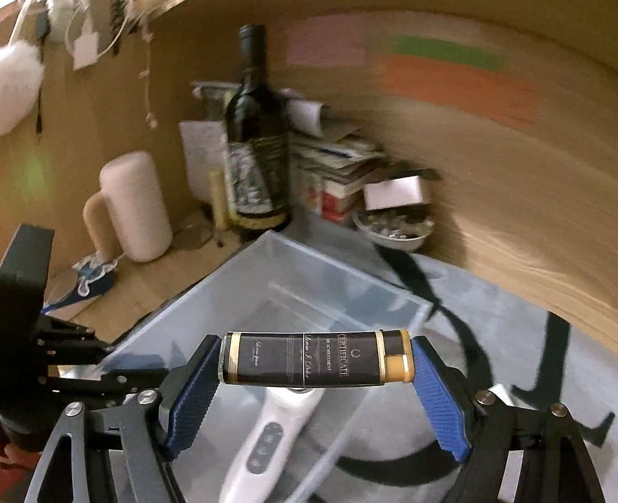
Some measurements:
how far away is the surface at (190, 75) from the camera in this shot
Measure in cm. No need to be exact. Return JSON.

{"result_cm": 35}

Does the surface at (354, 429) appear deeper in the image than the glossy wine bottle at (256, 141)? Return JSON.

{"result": false}

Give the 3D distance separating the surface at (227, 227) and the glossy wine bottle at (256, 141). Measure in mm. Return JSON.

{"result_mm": 185}

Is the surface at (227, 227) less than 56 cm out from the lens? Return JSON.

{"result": true}

